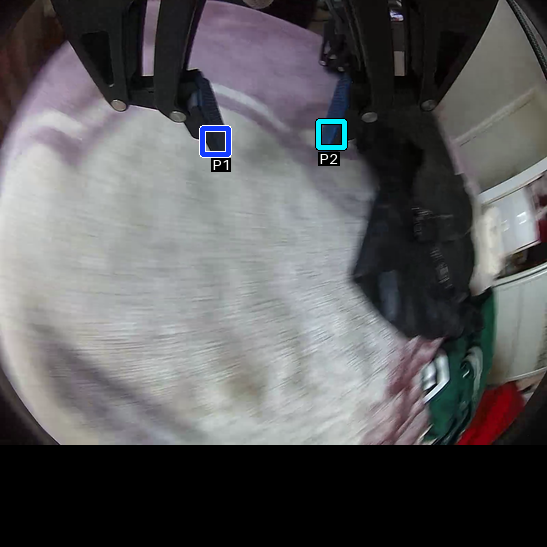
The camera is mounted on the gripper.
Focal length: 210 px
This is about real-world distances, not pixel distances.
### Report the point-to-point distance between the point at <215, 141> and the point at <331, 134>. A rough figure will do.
57 mm

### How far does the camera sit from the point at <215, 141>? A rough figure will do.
96 mm

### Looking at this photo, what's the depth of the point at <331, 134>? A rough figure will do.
96 mm

